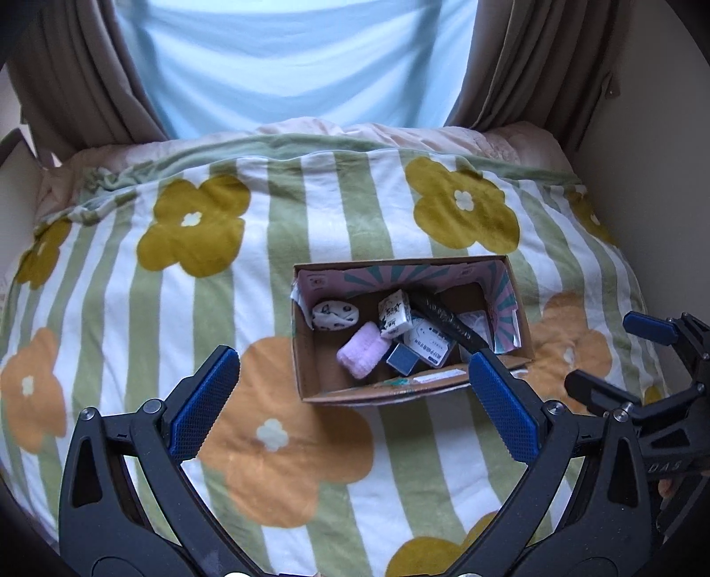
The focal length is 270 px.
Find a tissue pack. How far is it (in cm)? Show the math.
Position in the image: (394, 314)
Opposite edges: (391, 293), (397, 336)
Size in pixels = √((397 − 391)² + (336 − 293)²) = 43 px
True size ≈ 6.6 cm
Depth = focal length × true size ÷ size in pixels = 270 × 6.6 ÷ 43 = 41.4 cm
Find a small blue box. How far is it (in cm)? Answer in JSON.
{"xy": [402, 359], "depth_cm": 37.2}
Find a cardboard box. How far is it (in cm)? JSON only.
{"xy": [305, 372], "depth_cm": 32.3}
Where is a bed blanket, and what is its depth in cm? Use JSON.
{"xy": [213, 274], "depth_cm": 42.1}
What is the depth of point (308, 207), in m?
0.517
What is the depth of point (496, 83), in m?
0.578
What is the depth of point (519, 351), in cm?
33.9
